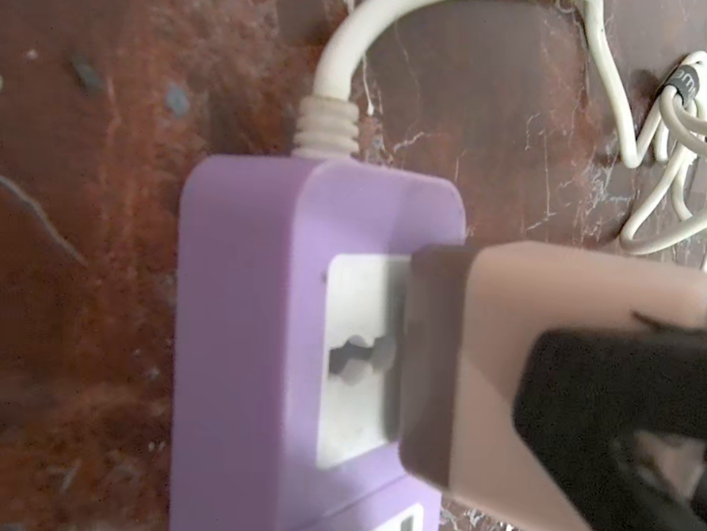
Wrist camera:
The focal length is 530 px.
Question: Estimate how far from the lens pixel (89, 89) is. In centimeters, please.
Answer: 8.5 centimeters.

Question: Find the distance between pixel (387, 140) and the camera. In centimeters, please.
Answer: 14.0 centimeters.

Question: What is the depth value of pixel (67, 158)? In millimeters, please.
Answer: 84 millimeters.

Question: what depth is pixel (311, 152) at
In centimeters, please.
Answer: 10.8 centimeters.

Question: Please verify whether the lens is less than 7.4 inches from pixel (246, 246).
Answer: Yes.

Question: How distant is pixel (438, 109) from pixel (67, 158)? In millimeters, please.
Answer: 102 millimeters.

